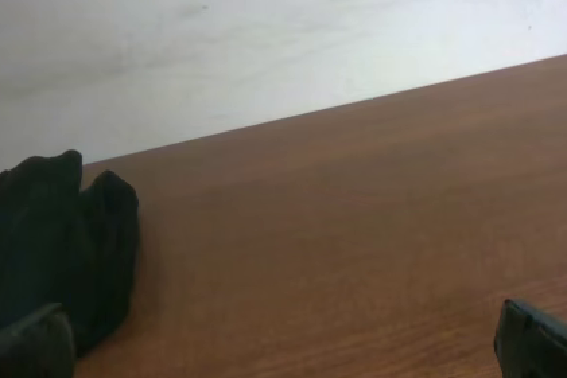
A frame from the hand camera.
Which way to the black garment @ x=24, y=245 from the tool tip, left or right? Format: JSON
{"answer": "left"}
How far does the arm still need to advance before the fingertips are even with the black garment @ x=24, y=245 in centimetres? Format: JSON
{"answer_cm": 19.3}
